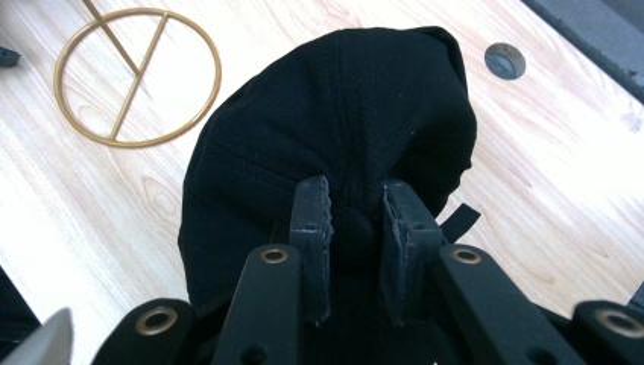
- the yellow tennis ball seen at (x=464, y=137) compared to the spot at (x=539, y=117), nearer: Not in the image.
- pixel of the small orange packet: No small orange packet in this image.
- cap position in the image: (x=334, y=130)
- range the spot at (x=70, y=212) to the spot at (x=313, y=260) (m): 0.307
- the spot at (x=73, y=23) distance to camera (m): 0.342
